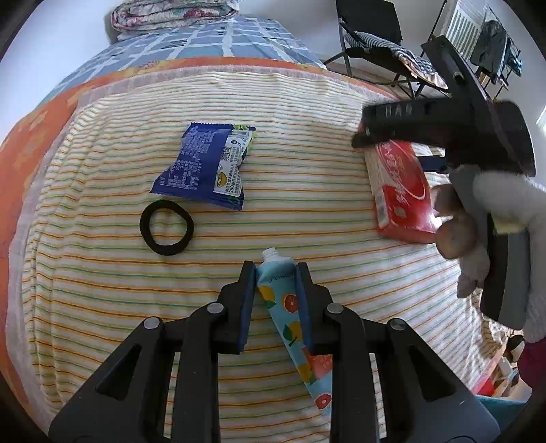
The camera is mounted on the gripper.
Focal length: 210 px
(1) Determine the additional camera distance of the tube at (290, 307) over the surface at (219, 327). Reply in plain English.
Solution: The tube at (290, 307) is 37 mm farther back.
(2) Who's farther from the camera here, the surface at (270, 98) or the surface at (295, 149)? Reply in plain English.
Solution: It's the surface at (270, 98).
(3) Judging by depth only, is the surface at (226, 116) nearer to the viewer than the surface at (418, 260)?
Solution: nope
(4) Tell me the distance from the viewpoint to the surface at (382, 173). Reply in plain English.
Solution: Around 158 mm.
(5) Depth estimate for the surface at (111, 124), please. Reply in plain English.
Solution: Somewhere near 169 mm.
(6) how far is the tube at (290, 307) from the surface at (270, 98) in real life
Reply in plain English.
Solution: Around 229 mm.
